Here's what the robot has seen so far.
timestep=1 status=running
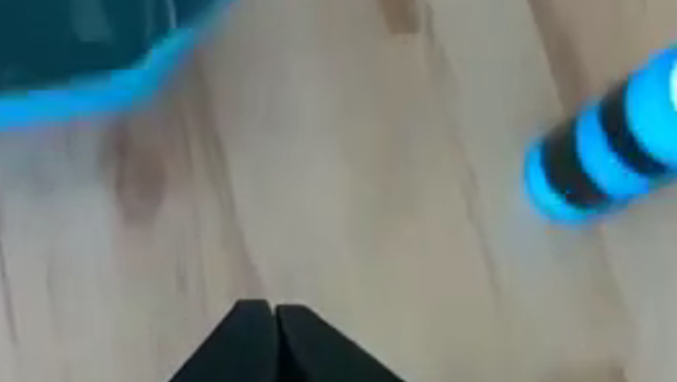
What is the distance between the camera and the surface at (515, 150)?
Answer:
31.1 centimetres
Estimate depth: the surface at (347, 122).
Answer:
29.9 centimetres
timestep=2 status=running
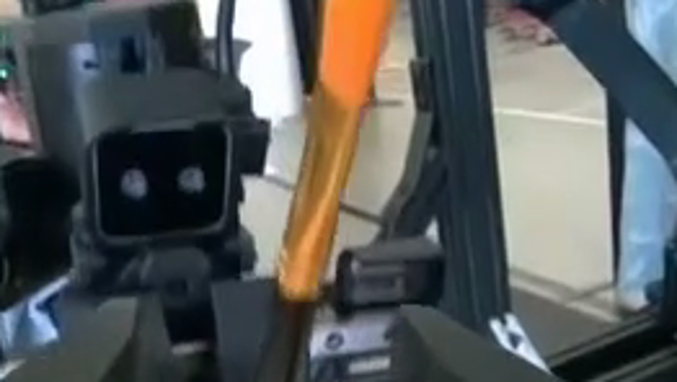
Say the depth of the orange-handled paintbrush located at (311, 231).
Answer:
12.6 centimetres
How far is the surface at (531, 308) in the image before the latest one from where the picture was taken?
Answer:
29.5 centimetres
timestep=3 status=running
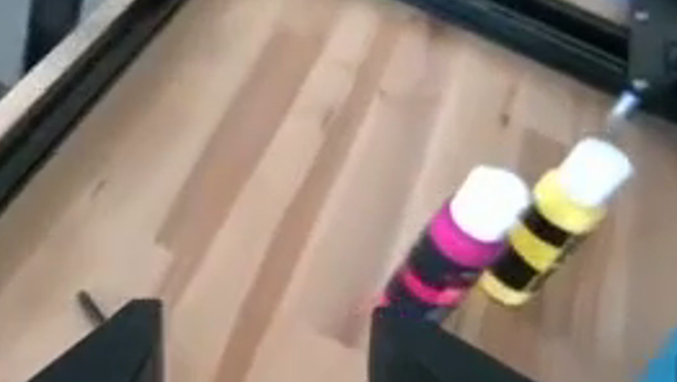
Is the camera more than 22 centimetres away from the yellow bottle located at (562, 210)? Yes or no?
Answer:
yes
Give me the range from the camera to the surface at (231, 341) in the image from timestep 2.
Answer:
23.3 centimetres
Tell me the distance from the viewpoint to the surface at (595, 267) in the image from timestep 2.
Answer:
297.9 centimetres
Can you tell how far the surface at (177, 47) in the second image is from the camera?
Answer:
30.8 centimetres
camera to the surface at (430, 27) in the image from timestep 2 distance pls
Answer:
53.4 centimetres
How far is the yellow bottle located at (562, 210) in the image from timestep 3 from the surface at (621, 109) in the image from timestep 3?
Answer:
25.1 centimetres
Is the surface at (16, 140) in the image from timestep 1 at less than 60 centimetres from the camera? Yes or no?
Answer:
yes
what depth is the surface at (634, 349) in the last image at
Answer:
48.4 centimetres
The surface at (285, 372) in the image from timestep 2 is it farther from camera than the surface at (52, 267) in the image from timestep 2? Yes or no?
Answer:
no
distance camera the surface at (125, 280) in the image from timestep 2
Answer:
25.5 centimetres
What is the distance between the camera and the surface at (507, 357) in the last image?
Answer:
44.5 centimetres
